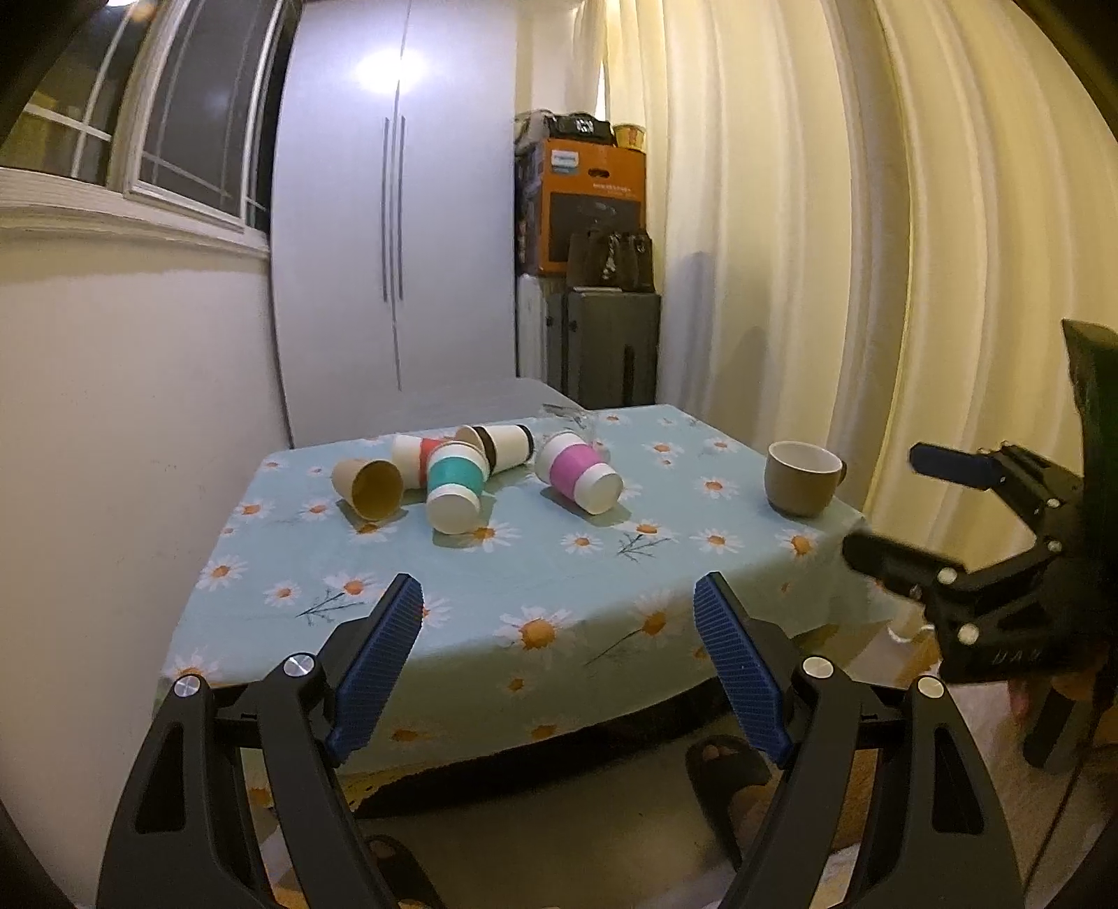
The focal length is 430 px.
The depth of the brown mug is 43.5 centimeters.
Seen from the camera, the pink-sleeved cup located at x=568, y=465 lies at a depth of 48.1 centimeters.
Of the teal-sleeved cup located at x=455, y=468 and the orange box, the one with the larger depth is the orange box.
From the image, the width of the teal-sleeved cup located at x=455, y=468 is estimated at 5.9 centimeters.
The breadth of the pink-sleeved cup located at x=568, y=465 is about 6.2 centimeters.
